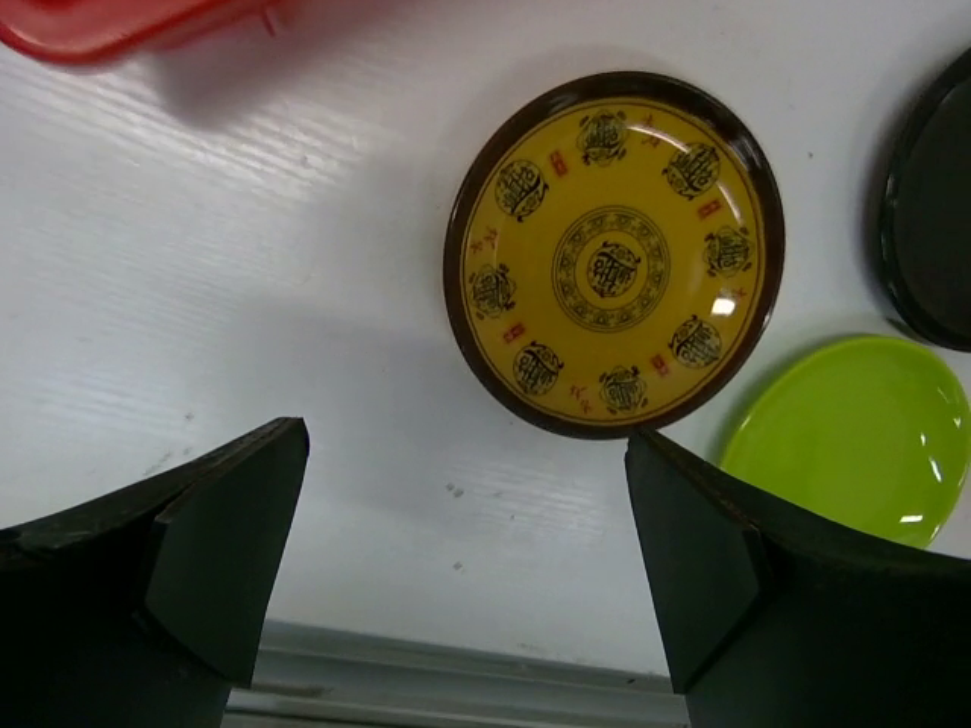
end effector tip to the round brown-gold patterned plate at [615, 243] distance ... 0.143 metres
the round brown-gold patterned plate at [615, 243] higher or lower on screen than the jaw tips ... higher
